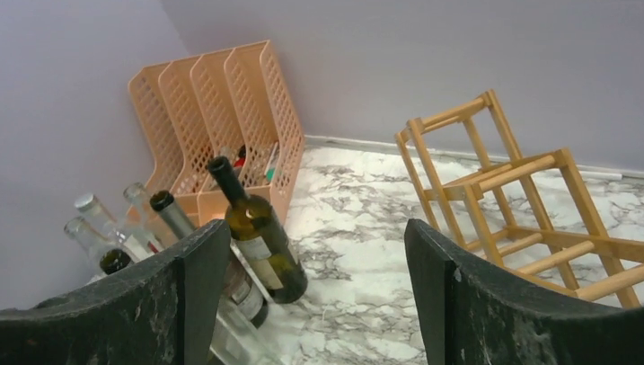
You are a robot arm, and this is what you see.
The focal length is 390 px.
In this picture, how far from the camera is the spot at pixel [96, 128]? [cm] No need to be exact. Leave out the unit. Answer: 85
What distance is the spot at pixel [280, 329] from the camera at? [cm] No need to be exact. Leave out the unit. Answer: 64
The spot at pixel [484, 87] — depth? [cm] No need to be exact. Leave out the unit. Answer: 70
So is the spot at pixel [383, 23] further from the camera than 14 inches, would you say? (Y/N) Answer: Y
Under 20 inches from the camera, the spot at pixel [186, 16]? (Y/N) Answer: N
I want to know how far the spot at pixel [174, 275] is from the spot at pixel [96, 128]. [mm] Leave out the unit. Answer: 889
